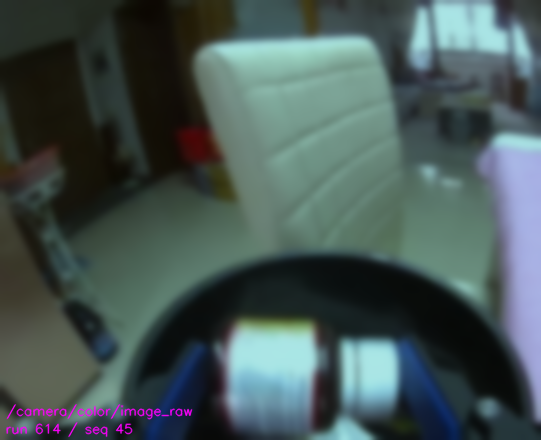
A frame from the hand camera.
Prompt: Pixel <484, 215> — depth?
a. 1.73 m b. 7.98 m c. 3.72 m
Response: a

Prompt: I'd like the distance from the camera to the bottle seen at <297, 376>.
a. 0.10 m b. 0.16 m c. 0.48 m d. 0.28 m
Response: a

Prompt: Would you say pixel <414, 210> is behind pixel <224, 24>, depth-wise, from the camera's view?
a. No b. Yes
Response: a

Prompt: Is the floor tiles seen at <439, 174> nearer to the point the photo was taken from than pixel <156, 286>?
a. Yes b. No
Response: b

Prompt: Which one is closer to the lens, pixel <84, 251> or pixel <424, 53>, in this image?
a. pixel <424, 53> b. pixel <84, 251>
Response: b

